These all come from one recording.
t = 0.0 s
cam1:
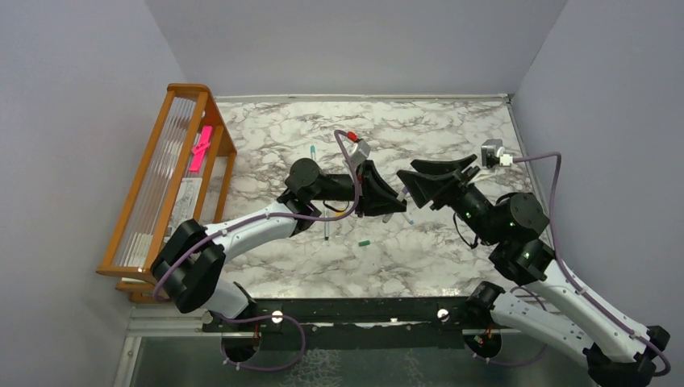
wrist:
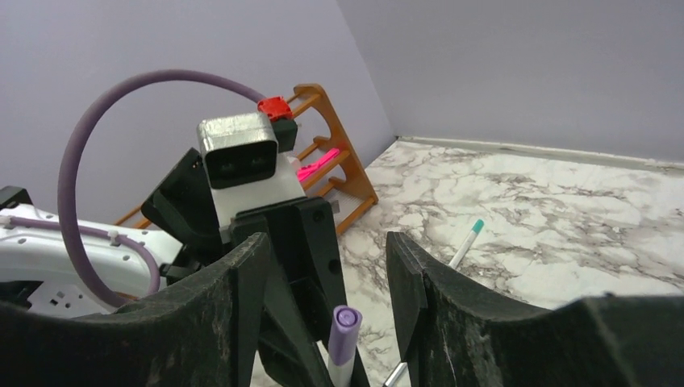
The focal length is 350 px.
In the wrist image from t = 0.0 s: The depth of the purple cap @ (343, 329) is 14.0 cm.
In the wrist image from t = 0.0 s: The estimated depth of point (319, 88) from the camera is 66.0 cm.
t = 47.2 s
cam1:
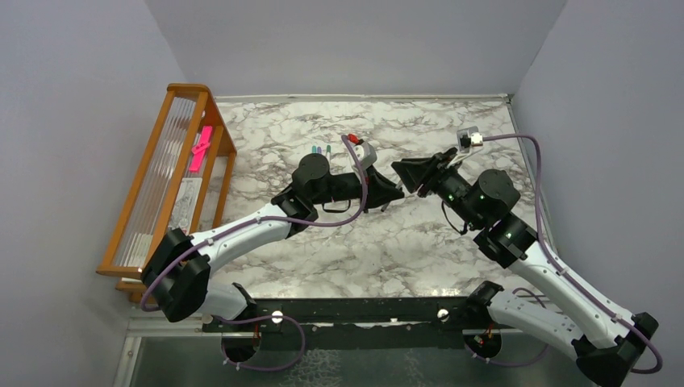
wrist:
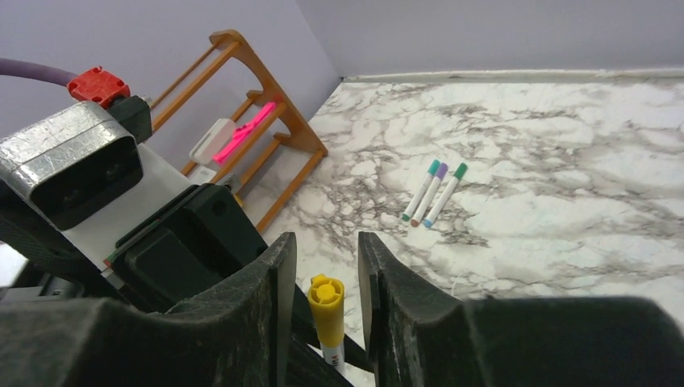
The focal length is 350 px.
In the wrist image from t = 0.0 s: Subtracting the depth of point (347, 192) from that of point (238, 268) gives -78.3 cm.
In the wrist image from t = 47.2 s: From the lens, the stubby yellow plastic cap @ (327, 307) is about 11.7 cm away.
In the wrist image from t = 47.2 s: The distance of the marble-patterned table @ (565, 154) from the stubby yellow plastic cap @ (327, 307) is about 50.4 cm.
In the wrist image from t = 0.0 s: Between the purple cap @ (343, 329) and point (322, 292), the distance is 6.4 cm.
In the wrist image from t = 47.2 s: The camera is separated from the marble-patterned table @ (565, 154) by 49.4 cm.
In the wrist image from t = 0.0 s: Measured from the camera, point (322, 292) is 20.3 cm away.
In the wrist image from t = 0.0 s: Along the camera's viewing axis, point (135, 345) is 5.0 cm out.
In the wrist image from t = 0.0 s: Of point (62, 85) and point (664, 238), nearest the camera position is point (664, 238).
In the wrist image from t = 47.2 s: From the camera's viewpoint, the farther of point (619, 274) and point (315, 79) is point (315, 79).
